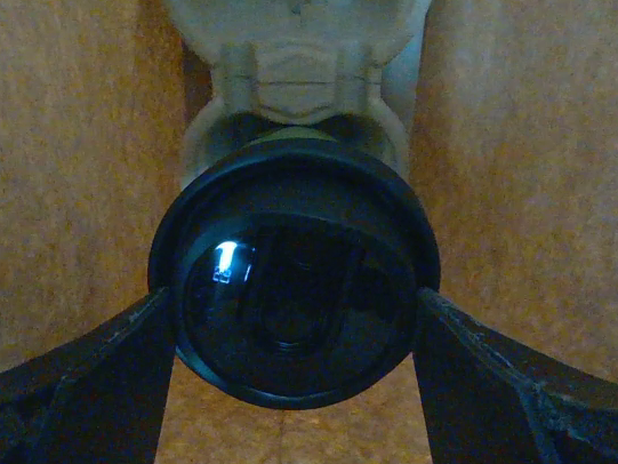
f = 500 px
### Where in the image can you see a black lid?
column 297, row 264

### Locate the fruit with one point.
No fruit in view

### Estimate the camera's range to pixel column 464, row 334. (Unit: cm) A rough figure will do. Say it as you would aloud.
Ten centimetres

